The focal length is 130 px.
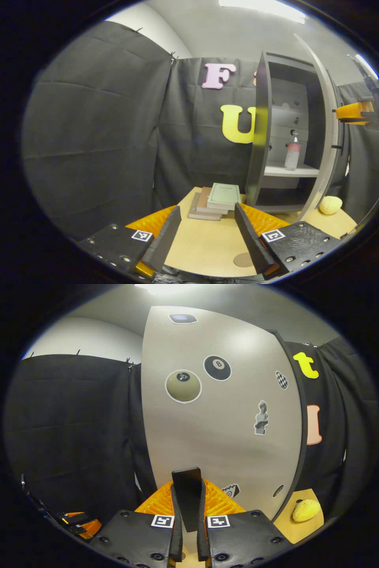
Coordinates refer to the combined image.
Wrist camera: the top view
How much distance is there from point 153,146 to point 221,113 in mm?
623

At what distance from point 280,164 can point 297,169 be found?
130 millimetres

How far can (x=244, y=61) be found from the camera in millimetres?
906

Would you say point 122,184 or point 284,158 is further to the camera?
point 122,184

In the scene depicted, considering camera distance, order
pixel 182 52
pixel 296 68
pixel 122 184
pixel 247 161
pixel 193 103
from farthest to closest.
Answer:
1. pixel 182 52
2. pixel 193 103
3. pixel 247 161
4. pixel 122 184
5. pixel 296 68

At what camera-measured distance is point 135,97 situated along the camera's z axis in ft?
2.710

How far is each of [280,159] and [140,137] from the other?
3.238 ft

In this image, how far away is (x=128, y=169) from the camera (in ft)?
2.628

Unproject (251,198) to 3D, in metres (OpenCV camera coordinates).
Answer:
(0.283, 0.309, 0.490)

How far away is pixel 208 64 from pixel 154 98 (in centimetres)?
63.6

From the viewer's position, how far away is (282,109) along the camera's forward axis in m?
0.616

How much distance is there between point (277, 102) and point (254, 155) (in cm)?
43.0

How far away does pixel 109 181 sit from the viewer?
66.6 centimetres

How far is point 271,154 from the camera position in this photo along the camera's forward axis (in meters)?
0.658

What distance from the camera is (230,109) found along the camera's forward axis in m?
0.907

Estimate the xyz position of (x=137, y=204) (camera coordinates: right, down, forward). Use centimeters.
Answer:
(-43.3, 55.2, 82.6)

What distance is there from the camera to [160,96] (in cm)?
102.7

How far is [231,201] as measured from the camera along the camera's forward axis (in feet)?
1.865

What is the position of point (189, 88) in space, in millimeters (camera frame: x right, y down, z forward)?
(-16, -542, 1027)

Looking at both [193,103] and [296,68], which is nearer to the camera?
[296,68]

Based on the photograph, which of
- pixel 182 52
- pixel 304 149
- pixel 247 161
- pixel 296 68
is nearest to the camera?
pixel 296 68

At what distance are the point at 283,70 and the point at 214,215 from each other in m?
0.974
